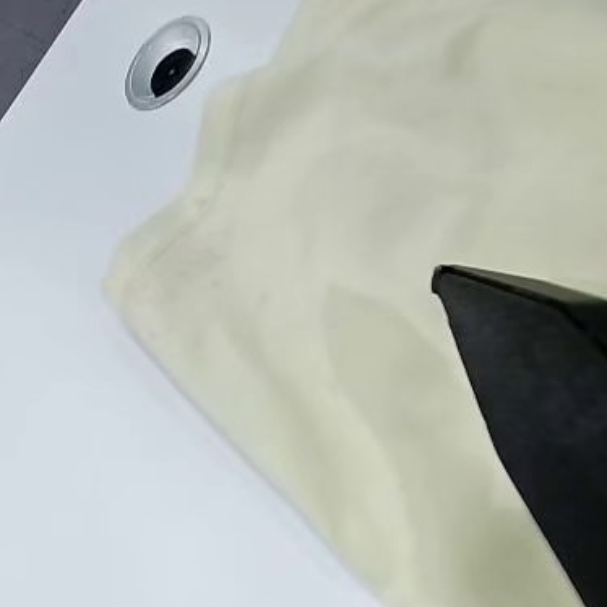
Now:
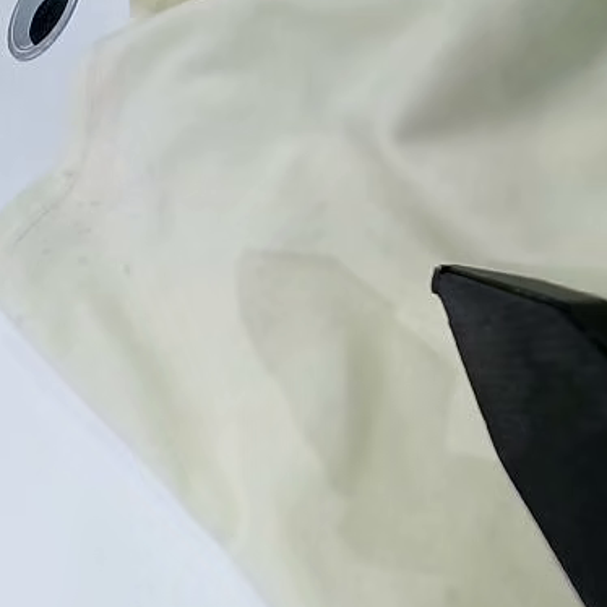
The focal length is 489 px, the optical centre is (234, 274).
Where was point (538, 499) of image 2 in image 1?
on the gripper
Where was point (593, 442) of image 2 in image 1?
on the gripper
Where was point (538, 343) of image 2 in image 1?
on the gripper
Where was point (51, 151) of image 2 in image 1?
[172, 203]
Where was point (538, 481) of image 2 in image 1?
on the gripper
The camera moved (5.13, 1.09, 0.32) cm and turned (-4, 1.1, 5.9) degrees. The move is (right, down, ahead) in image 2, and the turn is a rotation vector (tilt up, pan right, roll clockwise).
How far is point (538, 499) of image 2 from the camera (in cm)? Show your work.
In image 1: it moves with the camera, so can't triangulate
Estimated depth ≈ 7.0 cm
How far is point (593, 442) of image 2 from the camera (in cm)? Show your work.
In image 1: it moves with the camera, so can't triangulate
Estimated depth ≈ 5.9 cm
